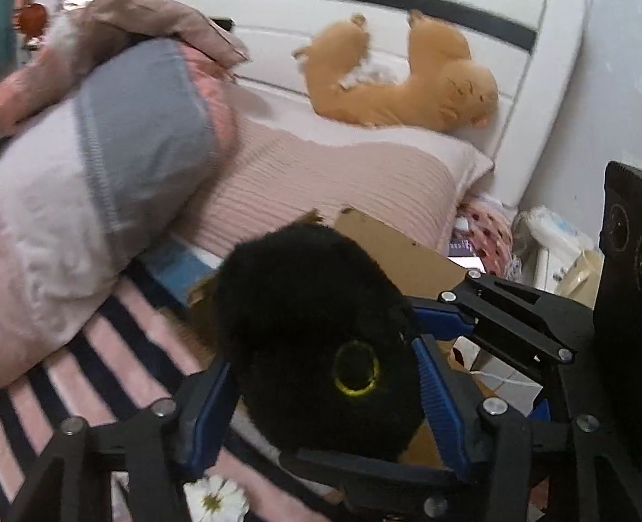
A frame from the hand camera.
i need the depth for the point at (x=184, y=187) ~42.6 cm
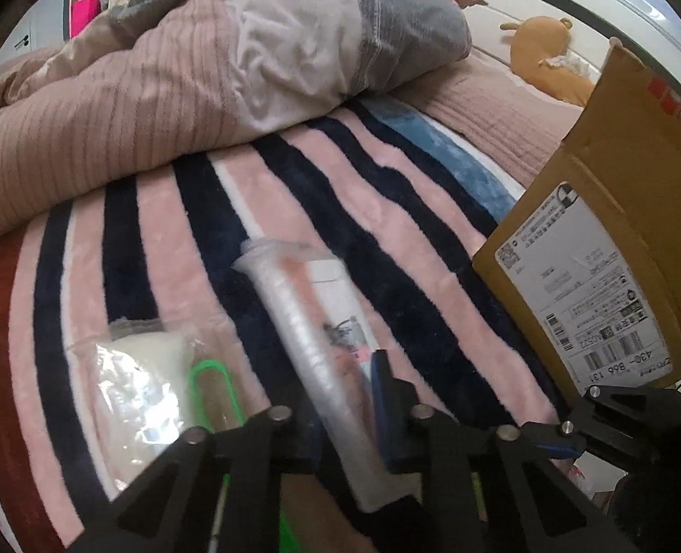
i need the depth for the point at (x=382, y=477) ~9.3 cm
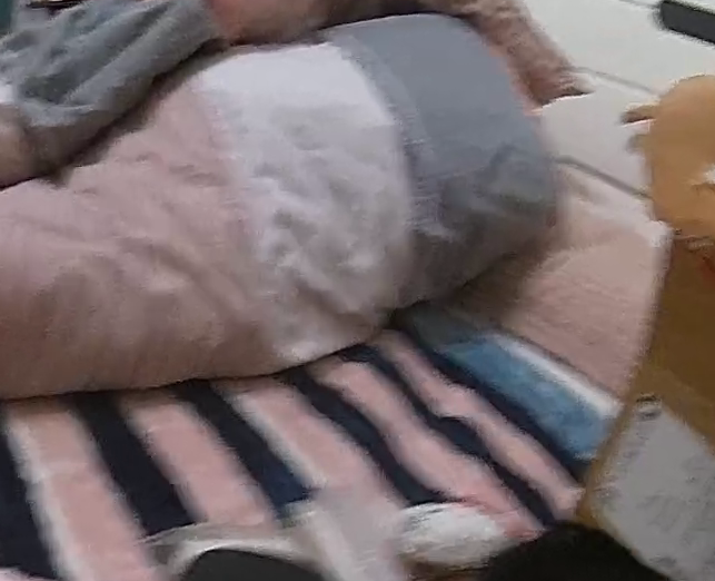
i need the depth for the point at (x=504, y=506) ~36.9 cm
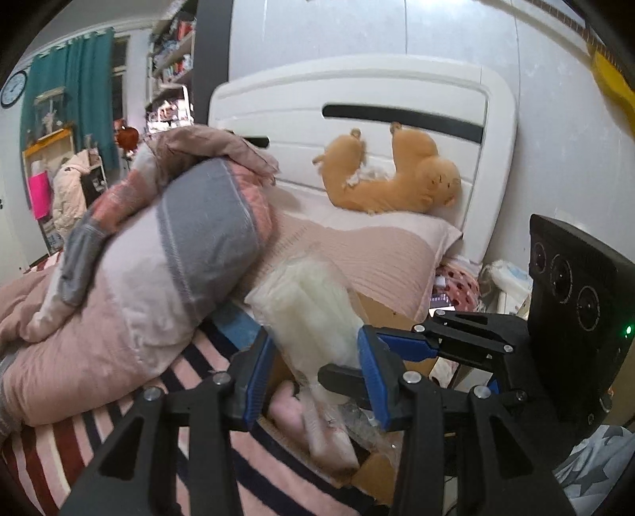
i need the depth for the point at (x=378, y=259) ~46.6 cm
